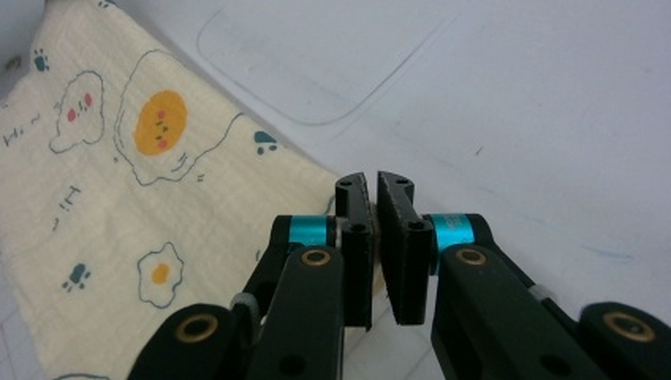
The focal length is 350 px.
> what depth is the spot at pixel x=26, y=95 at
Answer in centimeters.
around 26.1 cm
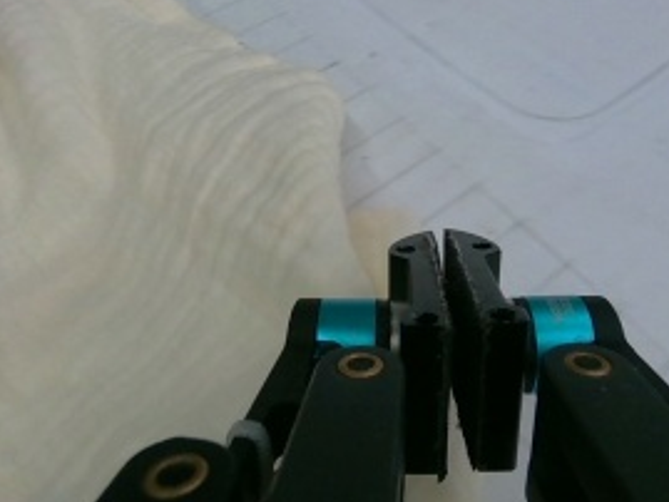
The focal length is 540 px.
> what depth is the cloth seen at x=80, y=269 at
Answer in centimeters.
around 17.2 cm
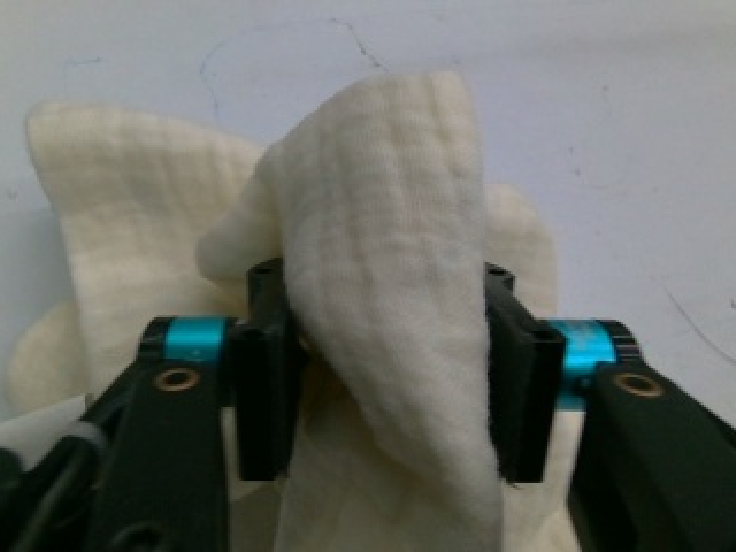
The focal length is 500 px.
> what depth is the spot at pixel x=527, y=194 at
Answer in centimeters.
around 19.3 cm
